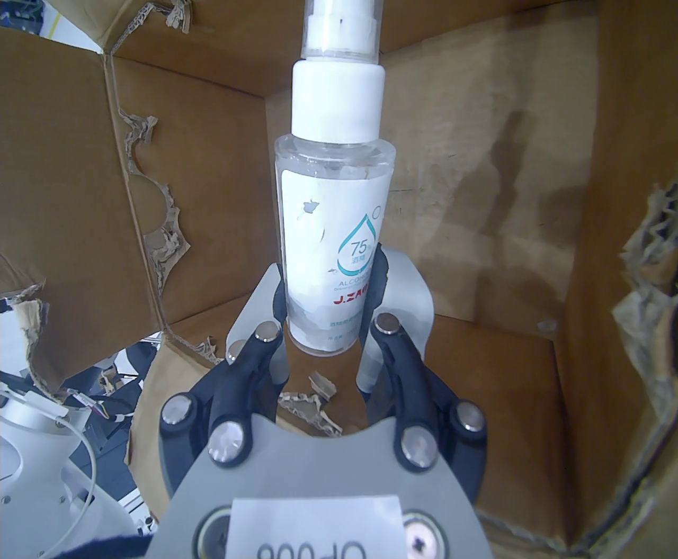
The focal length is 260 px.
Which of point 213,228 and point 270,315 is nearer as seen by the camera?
point 270,315

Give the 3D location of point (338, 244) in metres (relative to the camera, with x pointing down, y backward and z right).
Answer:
(-0.010, -0.090, 0.004)

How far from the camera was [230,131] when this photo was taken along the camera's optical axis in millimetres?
255

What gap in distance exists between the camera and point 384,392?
0.252 ft

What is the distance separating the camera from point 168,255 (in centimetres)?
22.5

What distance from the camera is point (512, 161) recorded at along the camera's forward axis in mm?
168

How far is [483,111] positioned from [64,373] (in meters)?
0.352

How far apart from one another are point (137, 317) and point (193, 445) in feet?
0.633

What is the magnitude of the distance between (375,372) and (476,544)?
48 mm

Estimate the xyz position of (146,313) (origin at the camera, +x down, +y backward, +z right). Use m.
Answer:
(0.033, -0.217, -0.154)

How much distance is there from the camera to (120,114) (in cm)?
18.3

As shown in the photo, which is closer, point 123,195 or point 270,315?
point 270,315

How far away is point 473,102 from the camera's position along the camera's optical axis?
0.171 metres

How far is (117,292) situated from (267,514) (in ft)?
0.702

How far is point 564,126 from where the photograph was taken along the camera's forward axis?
5.71 inches

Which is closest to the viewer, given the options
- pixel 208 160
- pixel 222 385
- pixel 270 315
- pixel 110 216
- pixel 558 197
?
pixel 222 385

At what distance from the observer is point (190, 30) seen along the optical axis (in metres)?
0.145

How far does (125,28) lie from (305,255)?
0.640 ft

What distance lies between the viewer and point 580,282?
0.148 metres

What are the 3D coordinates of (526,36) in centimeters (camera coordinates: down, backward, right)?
(-15.0, -13.9, 12.7)

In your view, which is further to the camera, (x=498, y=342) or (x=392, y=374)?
(x=498, y=342)

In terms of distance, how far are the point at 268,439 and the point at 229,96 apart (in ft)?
0.983

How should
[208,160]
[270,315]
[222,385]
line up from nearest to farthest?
[222,385], [270,315], [208,160]
